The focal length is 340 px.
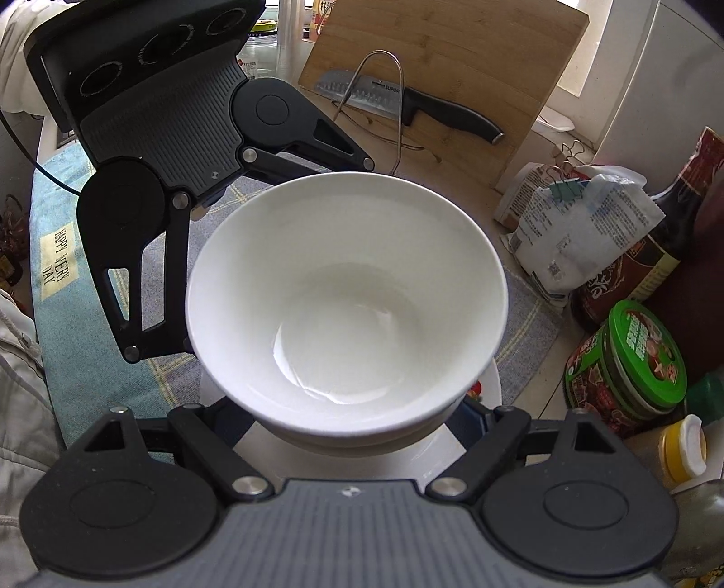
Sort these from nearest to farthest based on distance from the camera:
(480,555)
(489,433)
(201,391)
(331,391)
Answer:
1. (480,555)
2. (489,433)
3. (331,391)
4. (201,391)

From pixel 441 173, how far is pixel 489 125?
0.139 metres

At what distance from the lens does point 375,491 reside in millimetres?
55

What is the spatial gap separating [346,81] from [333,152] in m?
0.316

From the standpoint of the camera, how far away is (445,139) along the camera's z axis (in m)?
0.328

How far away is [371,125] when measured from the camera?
47.6 cm

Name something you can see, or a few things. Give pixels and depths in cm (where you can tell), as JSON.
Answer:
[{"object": "knife", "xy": [406, 98], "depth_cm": 32.8}, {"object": "cutting board", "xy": [453, 67], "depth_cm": 29.5}, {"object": "teal towel", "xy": [58, 281]}]

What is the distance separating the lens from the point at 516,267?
32.6 centimetres

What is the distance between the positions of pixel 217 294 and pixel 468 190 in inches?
15.03

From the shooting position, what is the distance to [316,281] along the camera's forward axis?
14.8 cm

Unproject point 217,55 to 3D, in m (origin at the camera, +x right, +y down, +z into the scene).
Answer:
(-0.060, -0.113, 0.109)

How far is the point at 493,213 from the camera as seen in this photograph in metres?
0.378

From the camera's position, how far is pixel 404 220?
134mm

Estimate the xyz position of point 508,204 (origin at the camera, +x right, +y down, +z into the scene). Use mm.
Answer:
(181, -121, 343)

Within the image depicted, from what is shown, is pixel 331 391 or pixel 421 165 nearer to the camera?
pixel 331 391

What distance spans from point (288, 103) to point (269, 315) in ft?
0.344

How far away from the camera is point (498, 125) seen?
28.7 centimetres

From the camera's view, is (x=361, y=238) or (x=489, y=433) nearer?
(x=489, y=433)
